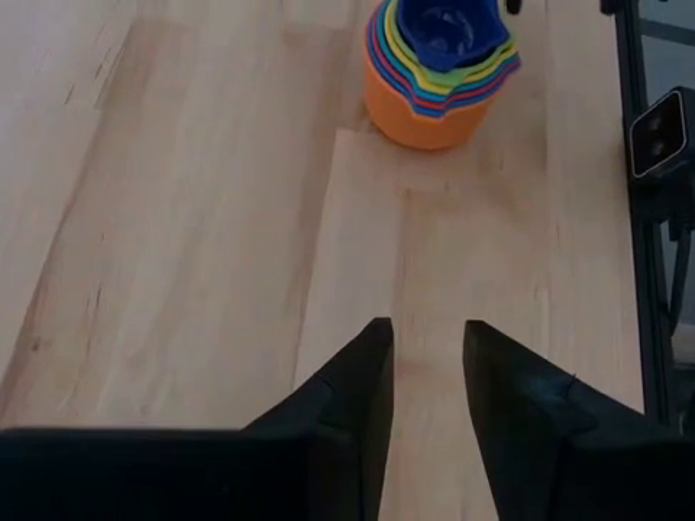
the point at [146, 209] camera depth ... 27.6 cm
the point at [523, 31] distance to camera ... 33.5 cm
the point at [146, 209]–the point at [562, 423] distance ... 26.3 cm
